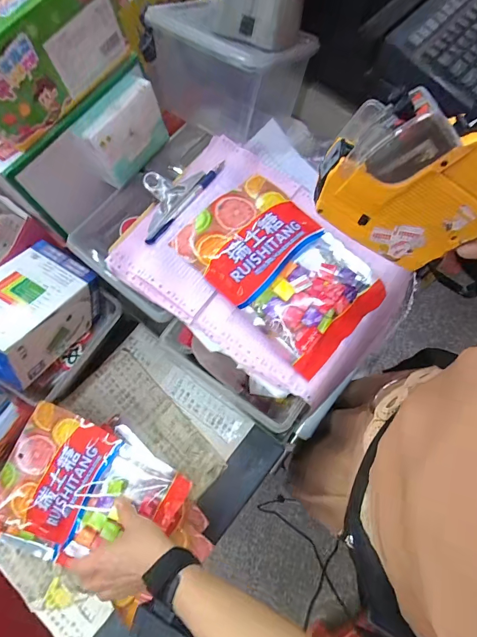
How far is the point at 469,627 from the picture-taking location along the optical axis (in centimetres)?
16.6

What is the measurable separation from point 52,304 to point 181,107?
403 millimetres

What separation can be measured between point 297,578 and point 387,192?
1222mm

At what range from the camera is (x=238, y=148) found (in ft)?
1.64

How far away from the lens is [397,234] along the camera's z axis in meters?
0.33

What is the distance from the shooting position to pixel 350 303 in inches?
16.63

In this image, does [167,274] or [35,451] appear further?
[35,451]

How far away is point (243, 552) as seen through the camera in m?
1.11

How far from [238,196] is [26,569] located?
25.06 inches

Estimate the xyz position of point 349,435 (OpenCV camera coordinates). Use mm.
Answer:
(162, 169, 504)

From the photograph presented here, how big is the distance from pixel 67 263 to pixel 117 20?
1.007 ft

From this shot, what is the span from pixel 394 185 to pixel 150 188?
1.024ft

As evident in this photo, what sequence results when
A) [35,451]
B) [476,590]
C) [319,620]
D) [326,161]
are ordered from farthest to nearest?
1. [319,620]
2. [35,451]
3. [326,161]
4. [476,590]

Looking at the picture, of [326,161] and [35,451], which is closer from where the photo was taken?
[326,161]

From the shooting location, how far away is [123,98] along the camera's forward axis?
17.46 inches

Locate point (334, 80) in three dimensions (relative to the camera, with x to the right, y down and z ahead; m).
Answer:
(0.140, -0.345, 0.502)

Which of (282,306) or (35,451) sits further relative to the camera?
(35,451)

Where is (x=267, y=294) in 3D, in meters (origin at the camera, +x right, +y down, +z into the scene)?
(0.036, -0.030, 0.426)

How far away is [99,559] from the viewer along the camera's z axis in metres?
0.41

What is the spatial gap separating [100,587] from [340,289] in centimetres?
45.7

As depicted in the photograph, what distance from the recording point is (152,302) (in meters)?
0.45

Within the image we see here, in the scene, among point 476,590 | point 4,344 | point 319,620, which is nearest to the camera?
point 476,590

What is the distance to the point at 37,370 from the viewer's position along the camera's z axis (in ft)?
1.62
